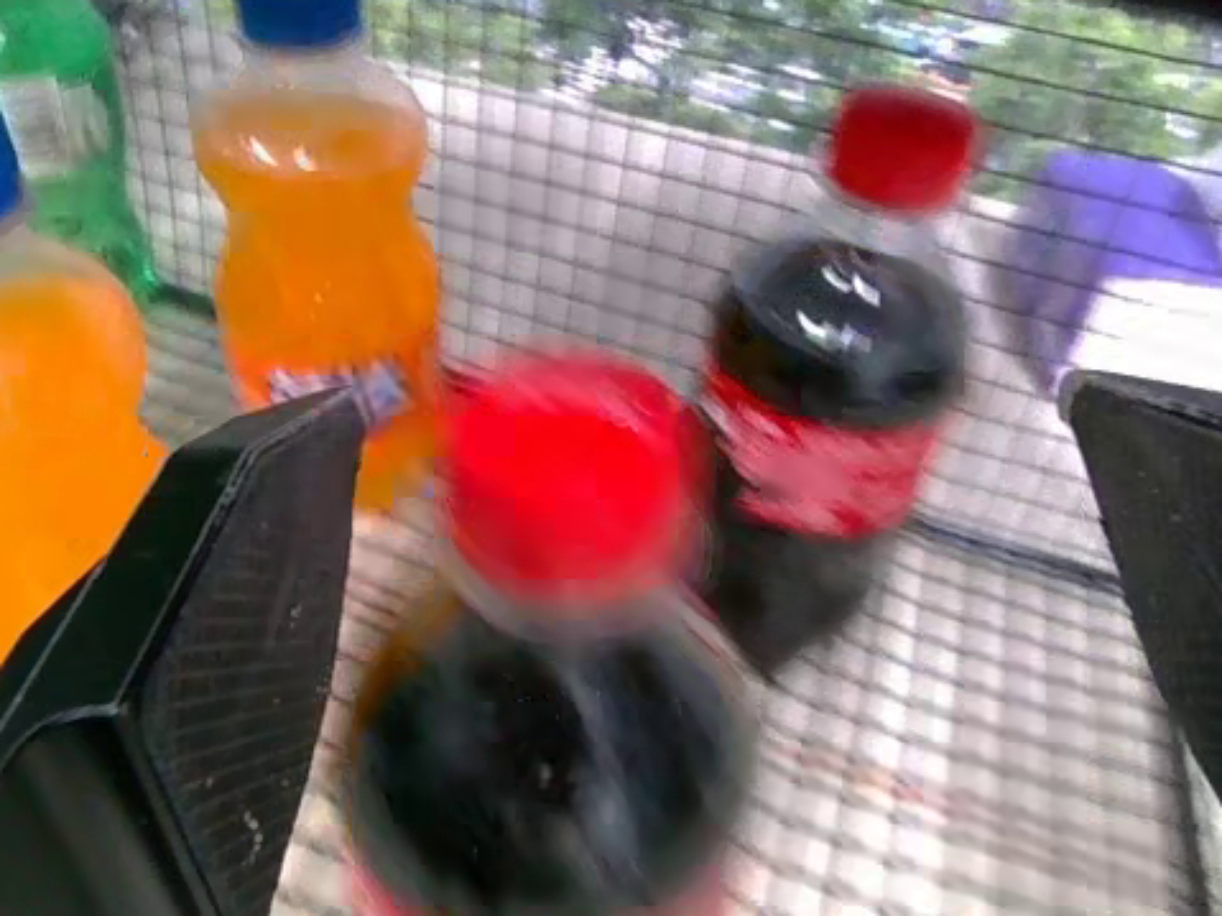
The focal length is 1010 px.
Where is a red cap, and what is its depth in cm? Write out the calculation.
Pixel: (906, 144)
Edges: (835, 126), (968, 170)
Span in the image = sqrt((968 - 835)^2 + (170 - 126)^2) = 140 px
Actual span ≈ 3.1 cm
Depth = focal length * actual span / span in the image = 1010 * 3.1 / 140 = 22.4 cm
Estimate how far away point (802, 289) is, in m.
0.213
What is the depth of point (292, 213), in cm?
23.9
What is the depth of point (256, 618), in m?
0.074
